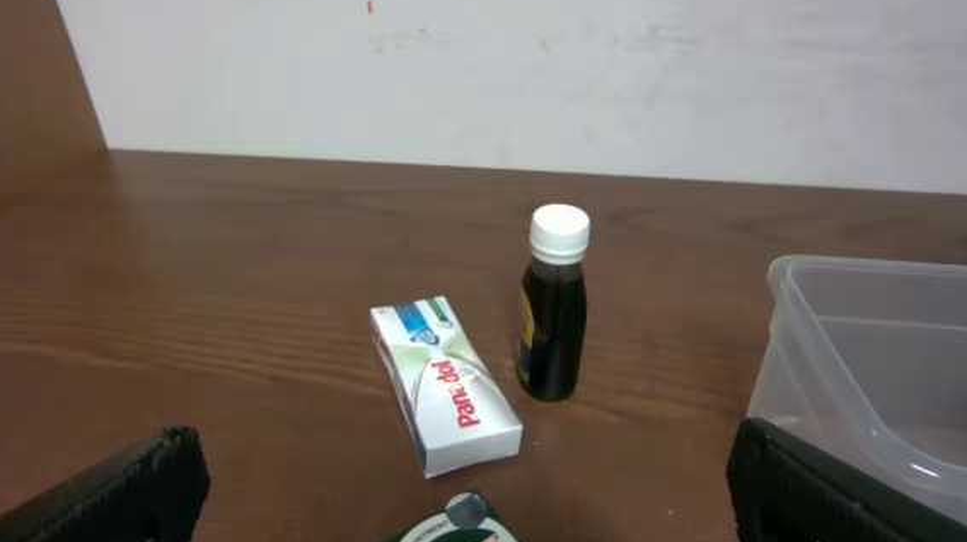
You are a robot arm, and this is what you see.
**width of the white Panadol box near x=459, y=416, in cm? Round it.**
Roughly 5 centimeters

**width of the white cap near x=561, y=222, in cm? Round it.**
Roughly 3 centimeters

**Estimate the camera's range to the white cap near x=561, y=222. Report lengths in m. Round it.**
Roughly 0.28 meters

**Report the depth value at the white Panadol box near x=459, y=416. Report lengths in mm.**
Roughly 276 millimeters

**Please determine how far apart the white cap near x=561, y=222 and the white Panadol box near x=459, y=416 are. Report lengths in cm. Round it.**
Roughly 11 centimeters

